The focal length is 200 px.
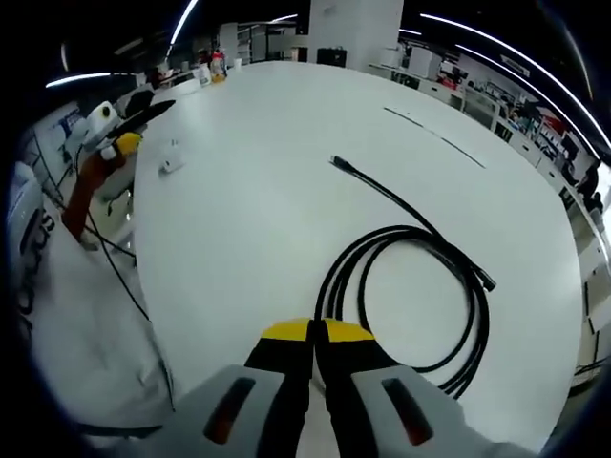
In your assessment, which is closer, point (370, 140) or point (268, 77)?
point (370, 140)

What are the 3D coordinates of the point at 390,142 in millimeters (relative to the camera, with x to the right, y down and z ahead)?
(127, -155, 304)

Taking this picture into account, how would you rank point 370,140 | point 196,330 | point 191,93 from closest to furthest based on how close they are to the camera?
point 196,330 → point 370,140 → point 191,93

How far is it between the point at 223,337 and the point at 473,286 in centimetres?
22.2

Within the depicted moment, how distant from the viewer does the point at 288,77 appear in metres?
0.662

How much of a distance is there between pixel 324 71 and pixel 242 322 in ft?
3.938

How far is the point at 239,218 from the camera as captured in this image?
7.44 inches

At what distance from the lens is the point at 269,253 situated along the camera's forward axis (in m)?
0.167

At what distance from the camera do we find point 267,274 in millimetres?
156

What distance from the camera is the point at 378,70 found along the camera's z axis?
2.086m

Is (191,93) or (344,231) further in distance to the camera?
(191,93)

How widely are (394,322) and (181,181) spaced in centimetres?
29.1

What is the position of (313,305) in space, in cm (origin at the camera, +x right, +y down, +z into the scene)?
(-0.2, 5.3, 14.3)

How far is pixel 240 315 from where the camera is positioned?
0.439ft

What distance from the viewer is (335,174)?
23.7 centimetres

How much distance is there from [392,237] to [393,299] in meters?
0.056

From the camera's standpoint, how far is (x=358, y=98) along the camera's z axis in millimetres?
474
